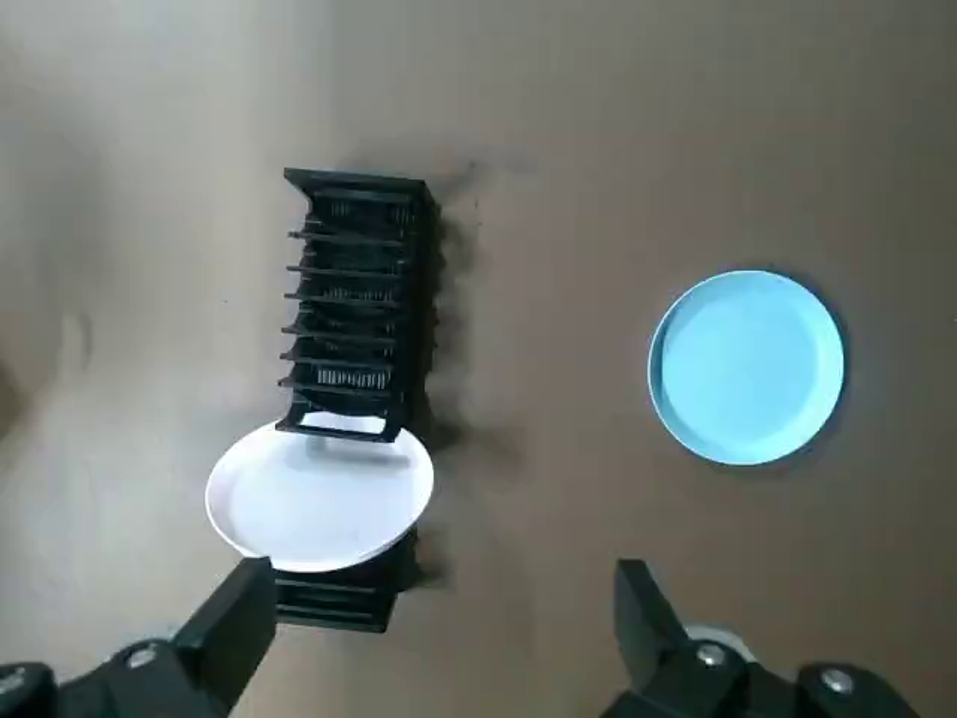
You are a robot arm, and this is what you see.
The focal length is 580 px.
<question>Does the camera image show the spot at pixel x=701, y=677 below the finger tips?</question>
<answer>Yep.</answer>
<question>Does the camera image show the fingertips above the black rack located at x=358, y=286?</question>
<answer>Nope.</answer>
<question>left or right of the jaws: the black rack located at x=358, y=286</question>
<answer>In the photo, the black rack is found to the left of the gripper.</answer>
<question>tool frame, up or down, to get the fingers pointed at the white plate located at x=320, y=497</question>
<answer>To aim directly at the white plate located at x=320, y=497, the end effector must shift, in its own frame, down.</answer>
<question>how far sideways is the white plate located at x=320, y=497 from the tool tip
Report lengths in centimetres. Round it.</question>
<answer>The arm's lateral step to align the jaws with the white plate is 13 cm left.</answer>
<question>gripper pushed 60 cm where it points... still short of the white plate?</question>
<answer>nope</answer>
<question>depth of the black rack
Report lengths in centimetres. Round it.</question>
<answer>The black rack lies at roughly 53 cm from the camera.</answer>
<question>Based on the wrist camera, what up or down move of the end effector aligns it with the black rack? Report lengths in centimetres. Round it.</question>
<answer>To line the gripper up with the black rack in its own frame, it must move 8 cm up.</answer>
